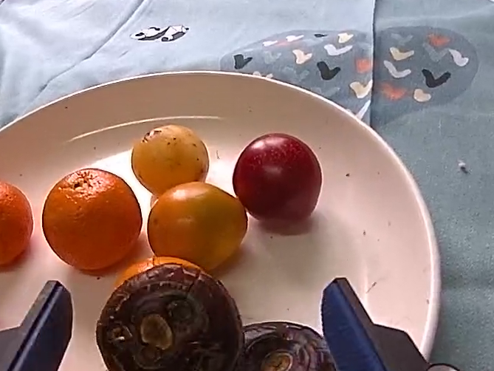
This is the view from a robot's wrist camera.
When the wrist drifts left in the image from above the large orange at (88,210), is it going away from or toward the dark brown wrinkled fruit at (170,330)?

Away from.

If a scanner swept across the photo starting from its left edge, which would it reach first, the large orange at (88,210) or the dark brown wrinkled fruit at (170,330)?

The large orange.

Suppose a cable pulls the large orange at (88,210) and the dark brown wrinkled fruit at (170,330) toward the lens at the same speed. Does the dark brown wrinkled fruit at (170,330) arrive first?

Yes.

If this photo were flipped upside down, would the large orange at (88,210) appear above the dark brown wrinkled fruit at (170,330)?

No.

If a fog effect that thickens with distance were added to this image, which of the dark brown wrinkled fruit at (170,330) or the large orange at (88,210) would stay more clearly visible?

The dark brown wrinkled fruit.

